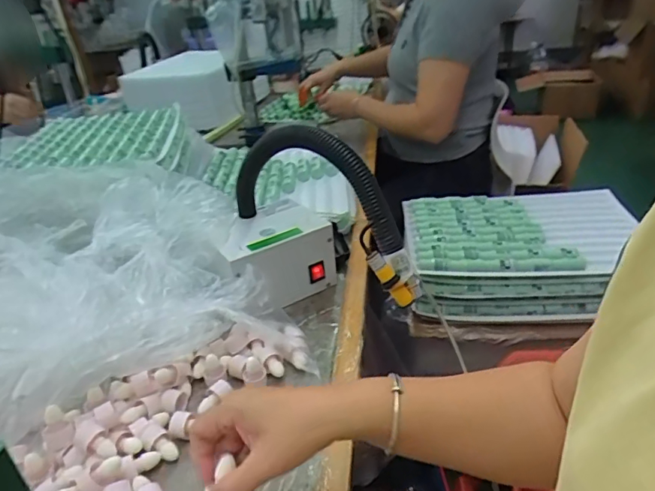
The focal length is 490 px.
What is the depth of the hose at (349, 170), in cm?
60.9
